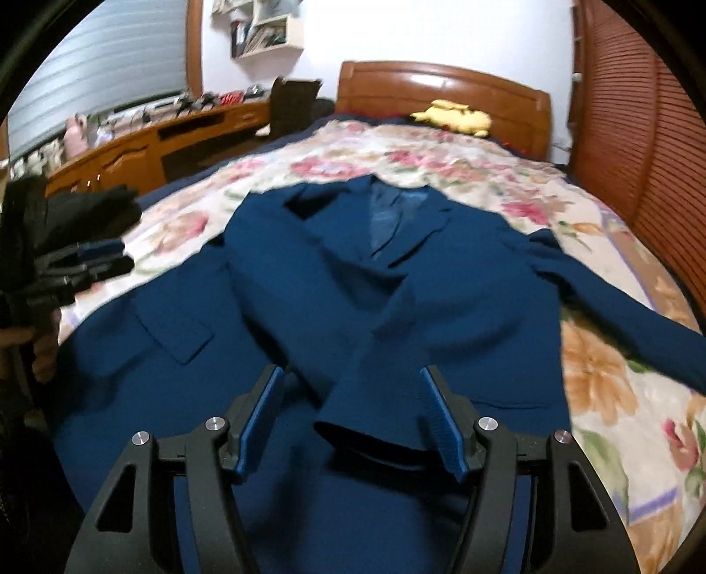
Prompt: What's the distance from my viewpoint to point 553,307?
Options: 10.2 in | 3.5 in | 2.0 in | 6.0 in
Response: 10.2 in

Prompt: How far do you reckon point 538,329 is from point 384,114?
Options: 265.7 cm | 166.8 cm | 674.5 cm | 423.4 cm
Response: 166.8 cm

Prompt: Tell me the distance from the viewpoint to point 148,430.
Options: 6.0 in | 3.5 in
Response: 6.0 in

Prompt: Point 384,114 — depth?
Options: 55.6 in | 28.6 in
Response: 55.6 in

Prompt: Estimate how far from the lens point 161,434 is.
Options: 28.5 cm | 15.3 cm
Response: 15.3 cm

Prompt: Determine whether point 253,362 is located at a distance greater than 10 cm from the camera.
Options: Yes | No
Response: Yes

